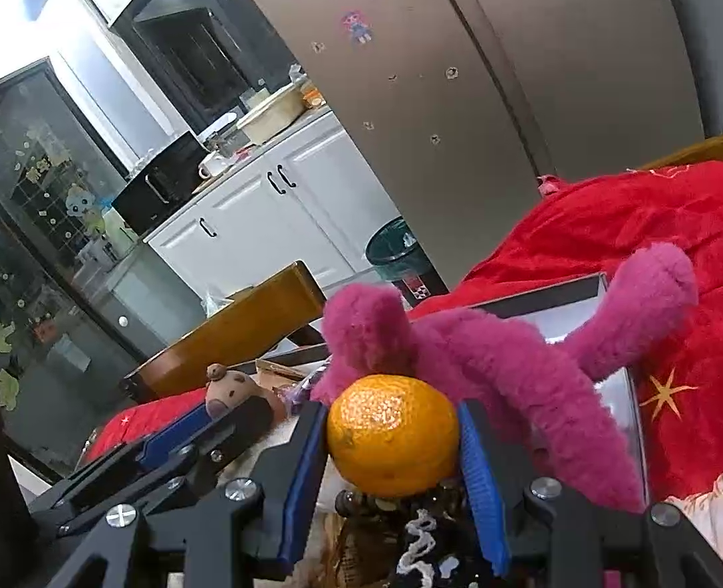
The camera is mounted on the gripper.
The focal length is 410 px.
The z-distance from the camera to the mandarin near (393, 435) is 4.1 in.
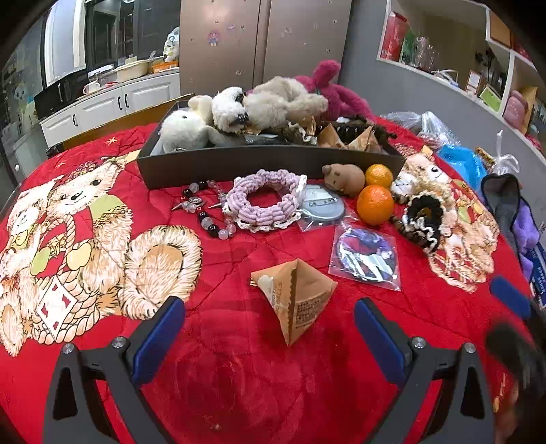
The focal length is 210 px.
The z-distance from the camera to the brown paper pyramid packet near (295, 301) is 3.9 in.
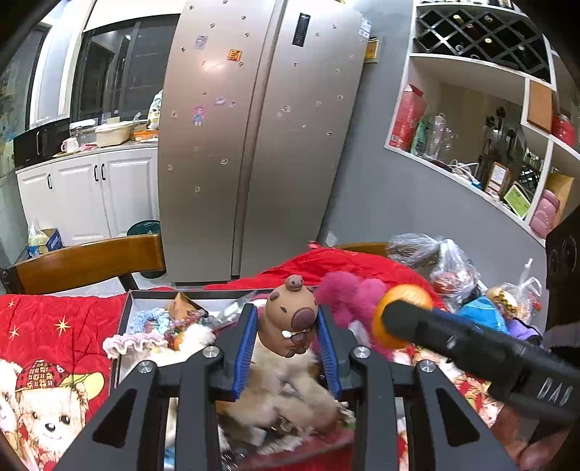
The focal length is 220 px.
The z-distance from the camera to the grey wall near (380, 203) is 37.3 in.
